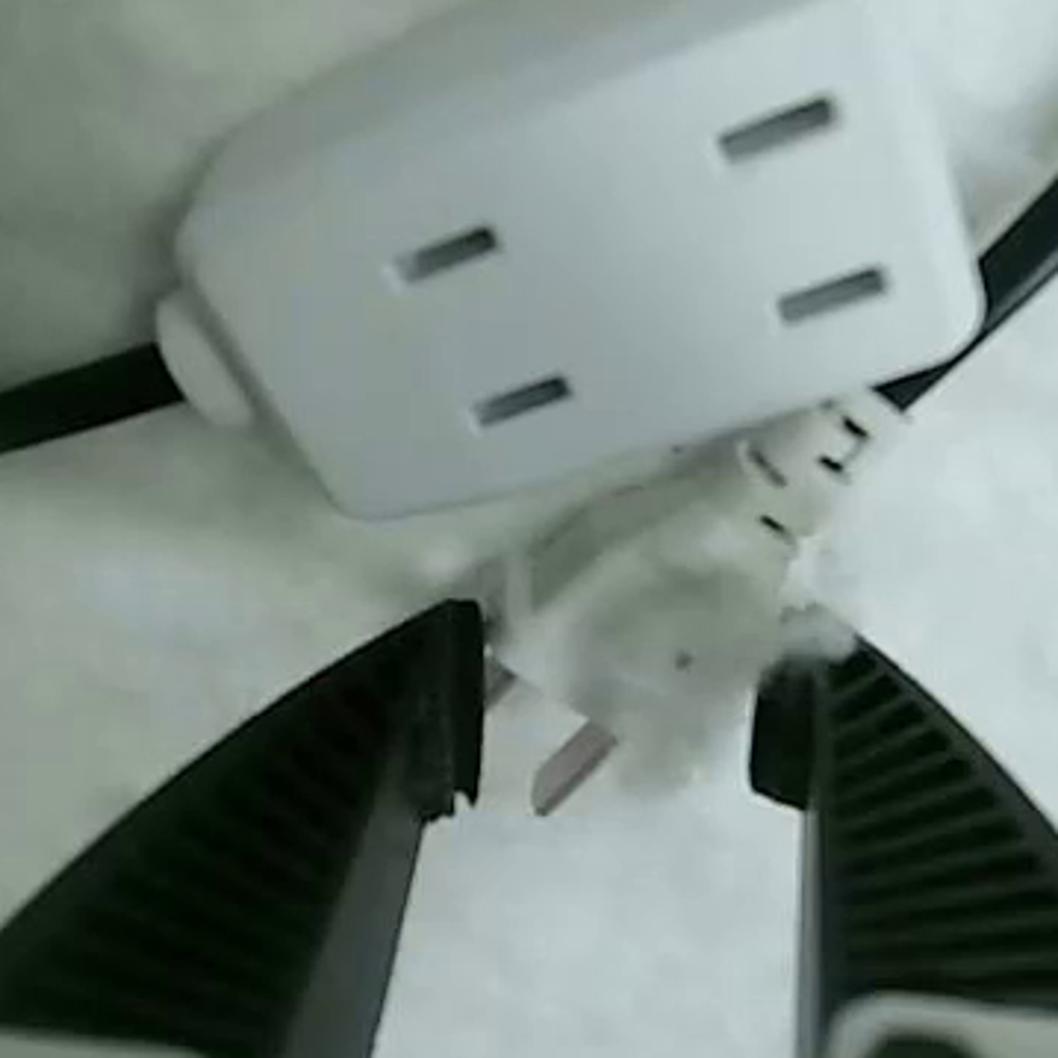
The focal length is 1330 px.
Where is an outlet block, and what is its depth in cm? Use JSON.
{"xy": [576, 216], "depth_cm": 8.3}
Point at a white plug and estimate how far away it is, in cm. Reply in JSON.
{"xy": [658, 638], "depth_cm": 11.7}
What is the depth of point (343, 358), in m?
0.09
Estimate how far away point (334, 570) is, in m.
0.13
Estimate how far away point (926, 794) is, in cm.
10.3
